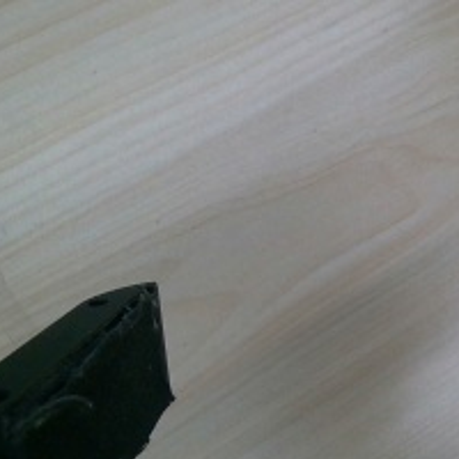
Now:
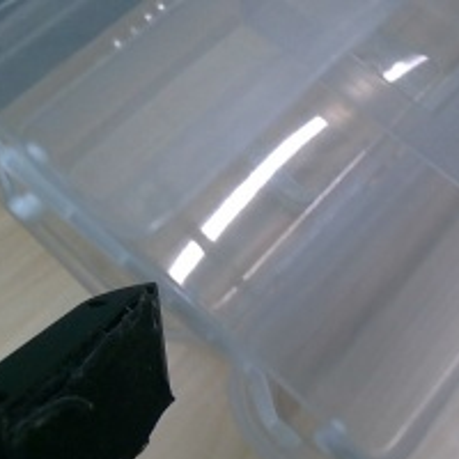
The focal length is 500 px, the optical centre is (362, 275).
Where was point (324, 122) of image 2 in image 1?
out of view
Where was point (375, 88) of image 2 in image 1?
out of view
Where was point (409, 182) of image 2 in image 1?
out of view
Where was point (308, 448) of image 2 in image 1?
out of view
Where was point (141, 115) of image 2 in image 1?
out of view
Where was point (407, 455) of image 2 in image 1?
out of view
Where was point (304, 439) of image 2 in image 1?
out of view
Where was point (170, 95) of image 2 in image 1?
out of view
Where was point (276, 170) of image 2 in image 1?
out of view
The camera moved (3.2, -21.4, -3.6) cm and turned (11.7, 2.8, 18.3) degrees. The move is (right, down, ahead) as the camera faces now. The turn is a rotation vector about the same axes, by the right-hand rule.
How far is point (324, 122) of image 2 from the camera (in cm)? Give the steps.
In image 1: out of view, so can't triangulate
Depth ≈ 31.9 cm
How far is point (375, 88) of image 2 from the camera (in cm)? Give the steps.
In image 1: out of view, so can't triangulate
Depth ≈ 33.0 cm
